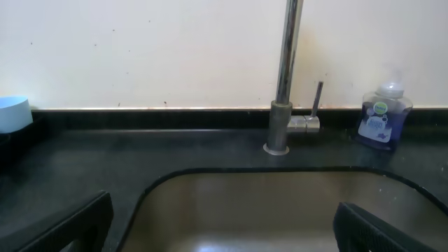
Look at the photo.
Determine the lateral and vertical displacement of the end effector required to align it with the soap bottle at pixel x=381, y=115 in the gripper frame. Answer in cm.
Move 29.2 cm to the right and 10.6 cm down.
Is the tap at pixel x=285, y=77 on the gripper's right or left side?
Right, no doubt.
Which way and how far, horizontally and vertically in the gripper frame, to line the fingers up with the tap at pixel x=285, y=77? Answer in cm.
The alignment correction needed for the tap at pixel x=285, y=77 in the gripper frame is 9.7 cm to the right and 2.8 cm down.
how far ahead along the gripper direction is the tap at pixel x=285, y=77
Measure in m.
0.303 m or so.
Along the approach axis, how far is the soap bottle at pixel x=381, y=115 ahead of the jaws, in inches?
Around 12.8 in to go.
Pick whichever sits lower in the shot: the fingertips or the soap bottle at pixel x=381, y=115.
In the shot, the fingertips appear lower than the soap bottle at pixel x=381, y=115.
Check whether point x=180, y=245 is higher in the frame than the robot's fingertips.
No.
